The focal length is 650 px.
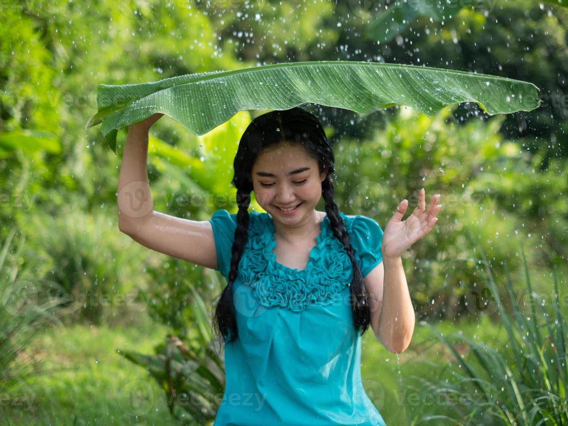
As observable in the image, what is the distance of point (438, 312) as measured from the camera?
750cm

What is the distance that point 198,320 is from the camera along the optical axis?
13.5 ft

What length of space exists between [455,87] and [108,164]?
300 inches

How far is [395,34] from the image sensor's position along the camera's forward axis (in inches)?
171

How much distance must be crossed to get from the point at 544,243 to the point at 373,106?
703cm

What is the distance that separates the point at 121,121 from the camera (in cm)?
171

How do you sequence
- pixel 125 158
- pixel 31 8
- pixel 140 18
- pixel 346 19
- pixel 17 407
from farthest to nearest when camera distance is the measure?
pixel 346 19 → pixel 140 18 → pixel 31 8 → pixel 17 407 → pixel 125 158

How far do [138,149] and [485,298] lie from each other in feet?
21.4

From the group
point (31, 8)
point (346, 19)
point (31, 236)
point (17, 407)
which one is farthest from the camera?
point (346, 19)

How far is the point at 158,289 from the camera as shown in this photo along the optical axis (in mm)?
5168

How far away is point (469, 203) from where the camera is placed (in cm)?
739

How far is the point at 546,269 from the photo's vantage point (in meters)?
7.72

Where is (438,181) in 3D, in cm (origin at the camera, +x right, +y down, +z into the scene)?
(172, -35, 720)

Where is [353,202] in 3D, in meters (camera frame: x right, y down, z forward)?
(0.86, -0.13, 8.02)

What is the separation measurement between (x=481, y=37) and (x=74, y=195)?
261 inches

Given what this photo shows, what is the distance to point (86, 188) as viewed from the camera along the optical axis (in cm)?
824

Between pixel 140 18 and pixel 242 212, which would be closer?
pixel 242 212

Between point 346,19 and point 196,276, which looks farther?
point 346,19

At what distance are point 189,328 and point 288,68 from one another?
3.18m

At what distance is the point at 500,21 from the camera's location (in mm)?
10061

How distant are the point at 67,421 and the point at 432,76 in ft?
10.5

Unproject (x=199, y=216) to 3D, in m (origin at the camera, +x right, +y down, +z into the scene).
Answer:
(-0.68, 0.03, 5.19)

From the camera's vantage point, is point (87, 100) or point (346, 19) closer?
point (87, 100)
